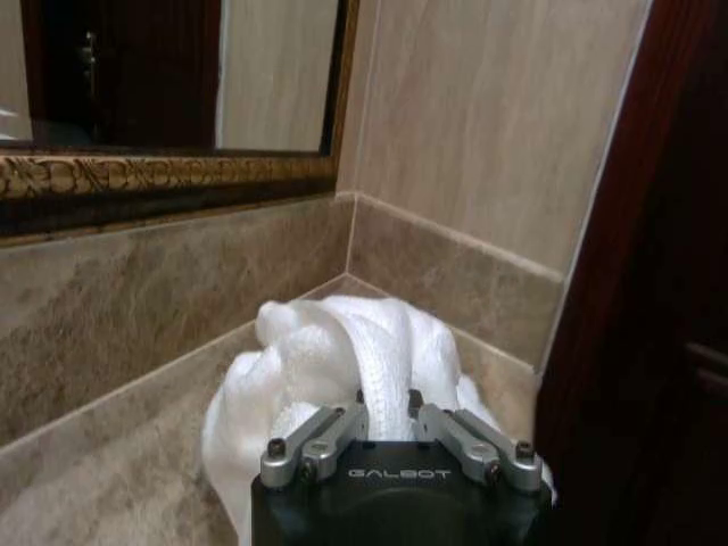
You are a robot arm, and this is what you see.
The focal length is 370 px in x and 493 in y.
**Question:** the depth at point 710,403 in cm? Digits only.
**Answer:** 58.5

**Question:** Tell me the distance from the camera to point 225,247. [cm] Digits only.
**Answer:** 43.8

**Question:** Is it the case that point 329,104 lies farther from the camera than point 347,124? True or false?
**Answer:** False

**Question:** Guess how far point 292,213 is from the lens. [cm] Digits only.
**Answer:** 53.0

**Question:** What distance is point 549,133 from the camera at in cm? Digits only.
**Answer:** 54.7

